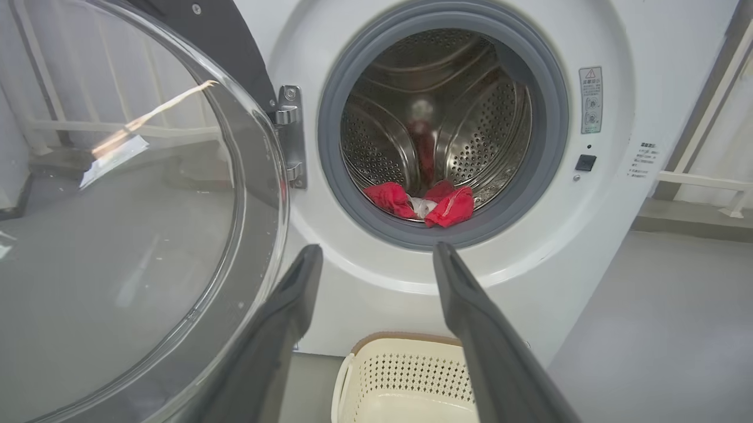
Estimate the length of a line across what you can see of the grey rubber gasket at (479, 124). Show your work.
Real size ≈ 32.5 cm
Endpoints: (318, 124), (567, 124)
Size in the image = 567 - 318 = 249 px
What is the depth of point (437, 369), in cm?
53.1
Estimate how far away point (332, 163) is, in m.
0.412
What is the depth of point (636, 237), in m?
1.103
